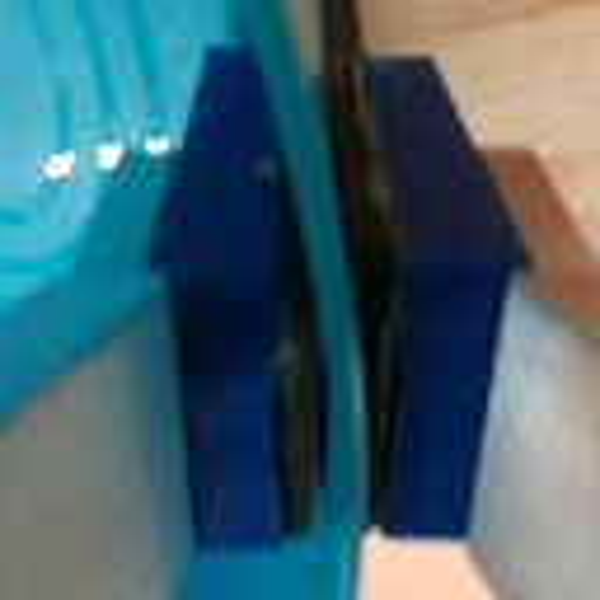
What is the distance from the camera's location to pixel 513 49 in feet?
1.158

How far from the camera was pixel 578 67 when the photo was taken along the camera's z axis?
1.161 ft

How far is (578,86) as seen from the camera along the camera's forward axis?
14.13 inches

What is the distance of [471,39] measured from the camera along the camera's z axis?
0.346m

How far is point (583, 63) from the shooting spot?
13.84 inches
